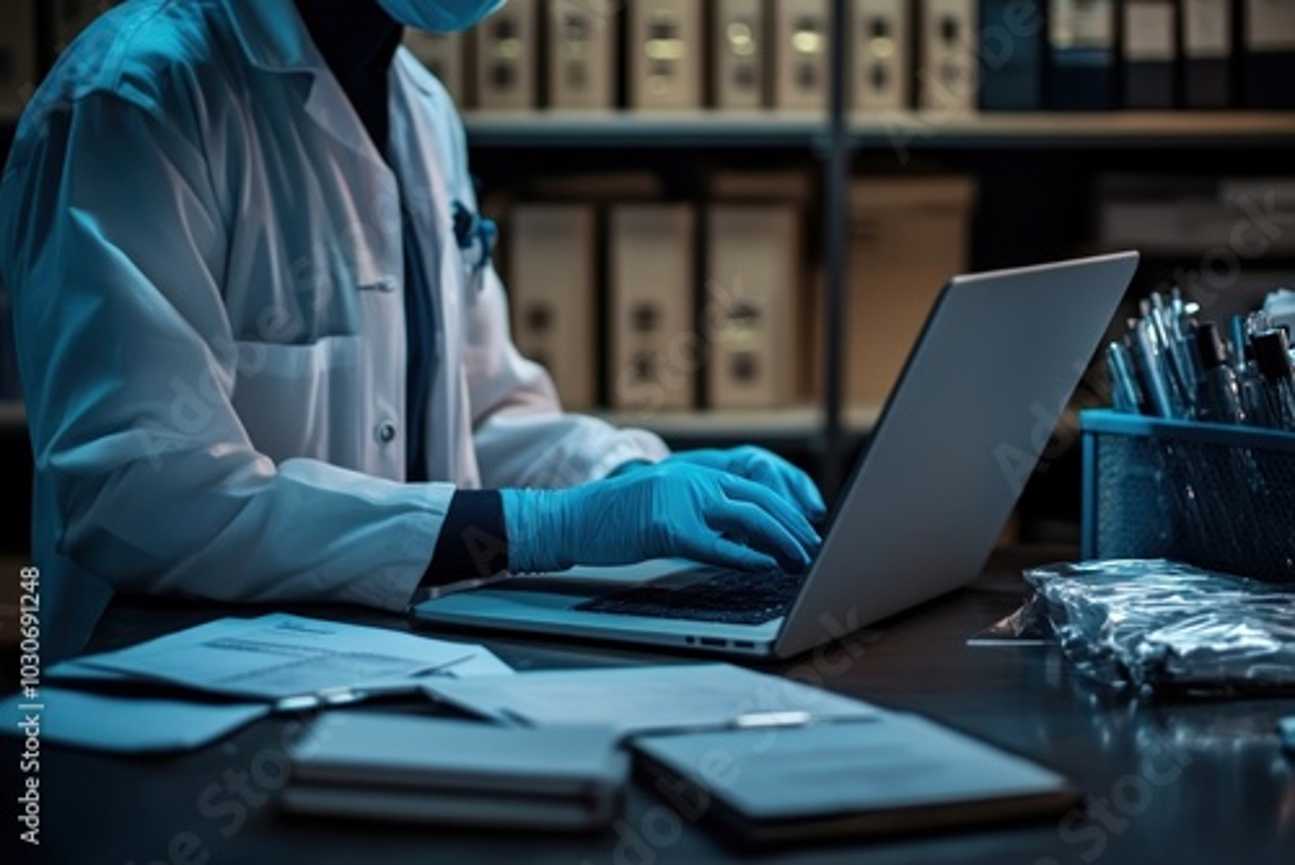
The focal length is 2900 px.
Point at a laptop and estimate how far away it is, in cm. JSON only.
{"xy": [884, 501], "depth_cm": 156.9}
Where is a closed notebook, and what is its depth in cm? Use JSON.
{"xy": [848, 778], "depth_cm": 131.6}
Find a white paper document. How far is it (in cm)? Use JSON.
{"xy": [648, 700], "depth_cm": 144.2}
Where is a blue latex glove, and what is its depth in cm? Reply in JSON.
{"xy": [656, 521], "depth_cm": 176.2}
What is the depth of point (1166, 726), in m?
1.459
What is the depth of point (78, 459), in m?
1.791
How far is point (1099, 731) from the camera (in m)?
1.449
